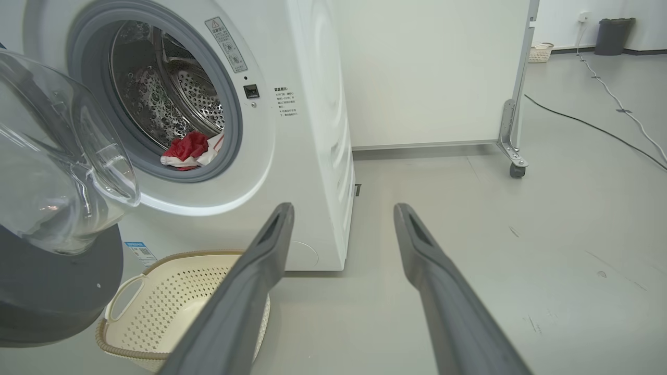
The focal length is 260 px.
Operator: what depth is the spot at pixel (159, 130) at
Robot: 64.3 cm
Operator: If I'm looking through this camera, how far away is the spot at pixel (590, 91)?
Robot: 135.5 cm
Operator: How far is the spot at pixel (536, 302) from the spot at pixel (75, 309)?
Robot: 72.3 cm
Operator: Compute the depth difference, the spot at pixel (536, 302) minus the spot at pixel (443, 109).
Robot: -44.7 cm
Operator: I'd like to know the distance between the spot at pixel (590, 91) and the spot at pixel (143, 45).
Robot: 207.8 cm
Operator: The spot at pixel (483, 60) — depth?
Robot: 83.5 cm
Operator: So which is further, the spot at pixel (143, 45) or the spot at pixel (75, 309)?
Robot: the spot at pixel (143, 45)
